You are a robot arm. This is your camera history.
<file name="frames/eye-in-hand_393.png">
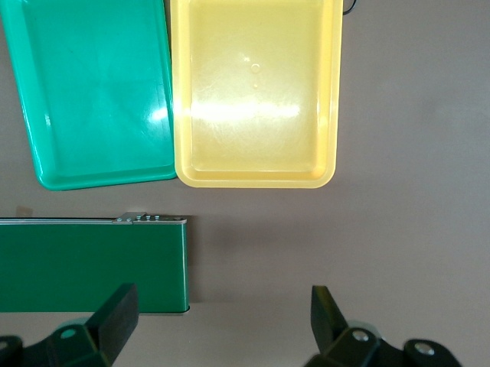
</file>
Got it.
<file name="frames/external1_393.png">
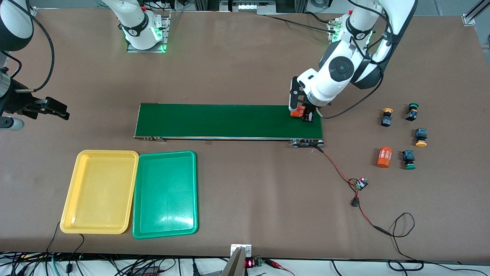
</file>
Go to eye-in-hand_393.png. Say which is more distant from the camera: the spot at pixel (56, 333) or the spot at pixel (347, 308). the spot at pixel (347, 308)
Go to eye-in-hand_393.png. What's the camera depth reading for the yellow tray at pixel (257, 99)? 20 inches
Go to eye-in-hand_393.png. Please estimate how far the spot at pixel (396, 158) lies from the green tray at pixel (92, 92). 21 inches
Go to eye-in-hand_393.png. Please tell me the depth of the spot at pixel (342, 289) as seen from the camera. 22 inches
